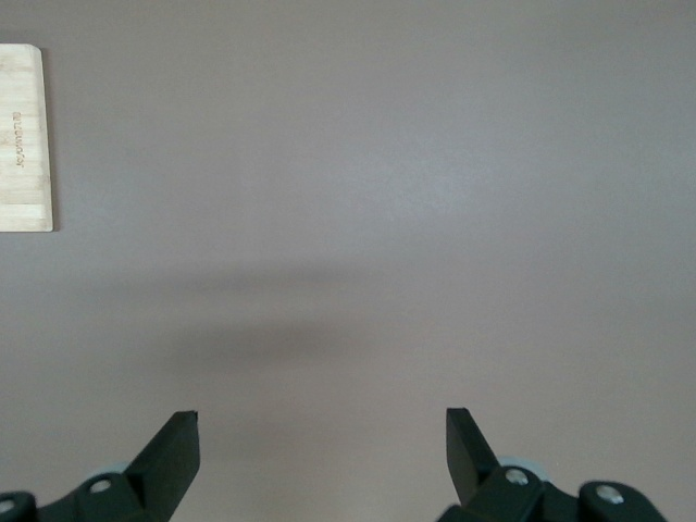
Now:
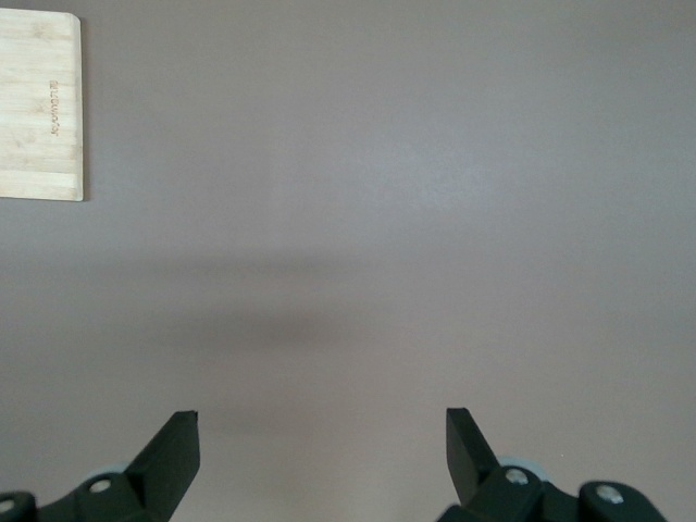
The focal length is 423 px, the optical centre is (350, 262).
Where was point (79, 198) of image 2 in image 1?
[49, 228]
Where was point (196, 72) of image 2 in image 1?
[160, 95]
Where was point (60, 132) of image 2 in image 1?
[25, 163]
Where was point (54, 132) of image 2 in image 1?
[20, 163]
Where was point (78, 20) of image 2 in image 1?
[39, 50]
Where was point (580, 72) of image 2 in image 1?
[547, 72]
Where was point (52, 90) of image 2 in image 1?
[16, 122]
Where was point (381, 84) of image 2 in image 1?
[346, 96]
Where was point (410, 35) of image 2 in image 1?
[373, 46]
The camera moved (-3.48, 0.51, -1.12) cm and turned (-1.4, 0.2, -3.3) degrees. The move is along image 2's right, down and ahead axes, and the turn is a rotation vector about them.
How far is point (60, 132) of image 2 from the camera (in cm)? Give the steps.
Match in image 1: (25, 163)
Lens distortion: small
Without the rotation = (25, 163) rotated by (1.4, -0.2, 3.3) degrees = (27, 133)
Shift in x = 27 - 60 = -33 px
Pixels from centre = 27 - 350 = -323 px
Depth = (focal length * move right - pixels from centre * move ahead) / shift = (423 * (-3.48) - (-323) * (-1.12)) / (-33) = (-1472.04 - 361.76) / (-33) = -1833.8 / (-33) = 55.6 cm
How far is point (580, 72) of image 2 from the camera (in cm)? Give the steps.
Match in image 1: (547, 72)
Lens distortion: small
Without the rotation = (547, 72) rotated by (1.4, -0.2, 3.3) degrees = (558, 72)
Shift in x = 558 - 580 = -22 px
Pixels from centre = 558 - 350 = 208 px
Depth = (focal length * move right - pixels from centre * move ahead) / shift = (423 * (-3.48) - 208 * (-1.12)) / (-22) = (-1472.04 - (-232.96)) / (-22) = -1239.08 / (-22) = 56.3 cm
